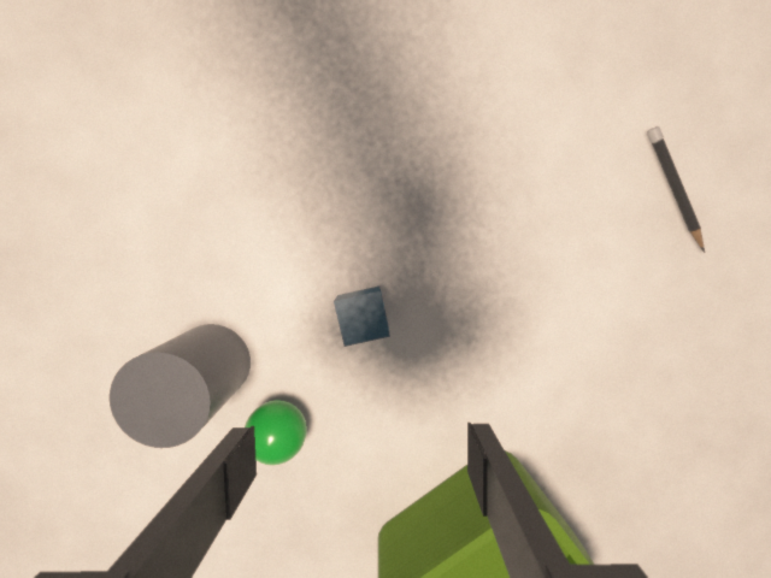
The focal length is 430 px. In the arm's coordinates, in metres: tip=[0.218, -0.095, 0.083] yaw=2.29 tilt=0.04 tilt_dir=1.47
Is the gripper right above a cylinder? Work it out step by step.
Cylinder: pixel (178, 385)
Where the gripper would land: (370, 335)
Gap right in the image ~ -0.097 m
Gap up in the image ~ -0.007 m
Image right, in the arm's axes = (cos(yaw), sin(yaw)) = (cos(2.29), sin(2.29)) = (-0.659, 0.752)
Image up, in the arm's axes = (-sin(yaw), cos(yaw)) = (-0.752, -0.659)
Move = gap right * image right + gap up * image up = -0.097 * (-0.659, 0.752) + (-0.007) * (-0.752, -0.659) = (0.069, -0.068) m
Target = tip + move = (0.218, -0.095) + (0.069, -0.068) = (0.287, -0.163) m
Length of the move = sqrt(0.069**2 + (-0.068)**2) = 0.097 m
Lined up (within 0.02 m)? 0.097 >= 0.02, so no
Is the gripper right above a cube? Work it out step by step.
Cube: pixel (362, 316)
Where the gripper would land: (370, 335)
Gap right in the image ~ -0.003 m
Gap up in the image ~ 0.019 m
Image right, in the arm's axes = (cos(yaw), sin(yaw)) = (cos(2.29), sin(2.29)) = (-0.659, 0.752)
Image up, in the arm's axes = (-sin(yaw), cos(yaw)) = (-0.752, -0.659)
Move = gap right * image right + gap up * image up = -0.003 * (-0.659, 0.752) + 0.019 * (-0.752, -0.659) = (-0.012, -0.015) m
Target = tip + move = (0.218, -0.095) + (-0.012, -0.015) = (0.206, -0.110) m
Length of the move = sqrt((-0.012)**2 + (-0.015)**2) = 0.019 m
Lined up (within 0.02 m)? 0.019 < 0.02, so yes
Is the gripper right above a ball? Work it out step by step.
Ball: pixel (277, 431)
Where the gripper would land: (370, 335)
Gap right in the image ~ -0.056 m
Gap up in the image ~ -0.049 m
Image right, in the arm's axes = (cos(yaw), sin(yaw)) = (cos(2.29), sin(2.29)) = (-0.659, 0.752)
Image up, in the arm's axes = (-sin(yaw), cos(yaw)) = (-0.752, -0.659)
Move = gap right * image right + gap up * image up = -0.056 * (-0.659, 0.752) + (-0.049) * (-0.752, -0.659) = (0.074, -0.010) m
Target = tip + move = (0.218, -0.095) + (0.074, -0.010) = (0.292, -0.105) m
Length of the move = sqrt(0.074**2 + (-0.010)**2) = 0.075 m
Lined up (within 0.02 m)? 0.075 >= 0.02, so no
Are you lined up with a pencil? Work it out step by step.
Pencil: pixel (676, 184)
Where the gripper would land: (370, 335)
Gap right in the image ~ 0.201 m
Gap up in the image ~ 0.096 m
Image right, in the arm's axes = (cos(yaw), sin(yaw)) = (cos(2.29), sin(2.29)) = (-0.659, 0.752)
Image up, in the arm's axes = (-sin(yaw), cos(yaw)) = (-0.752, -0.659)
Move = gap right * image right + gap up * image up = 0.201 * (-0.659, 0.752) + 0.096 * (-0.752, -0.659) = (-0.205, 0.088) m
Target = tip + move = (0.218, -0.095) + (-0.205, 0.088) = (0.013, -0.007) m
Length of the move = sqrt((-0.205)**2 + 0.088**2) = 0.223 m
Lined up (within 0.02 m)? 0.223 >= 0.02, so no
